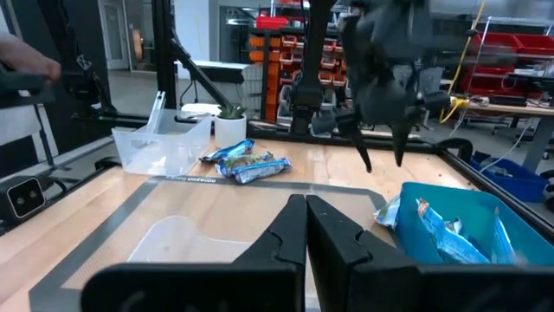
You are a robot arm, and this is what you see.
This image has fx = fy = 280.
How far off is the spot at pixel x=351, y=248 from whoever took this picture? Roughly is fine.
6 cm
distance from camera to the spot at pixel x=9, y=210? Roughly is fine.
36 cm
Quick one: depth of the spot at pixel x=253, y=201? Roughly is fine.
47 cm
Between the spot at pixel x=9, y=210 and the spot at pixel x=253, y=201, what's the distance? Roughly is fine.
32 cm
Give me the range from the camera to the spot at pixel x=70, y=280. Roughly is fine.
30 cm
Compute the depth of the spot at pixel x=427, y=109 in camera coordinates. Roughly is fine.
36 cm
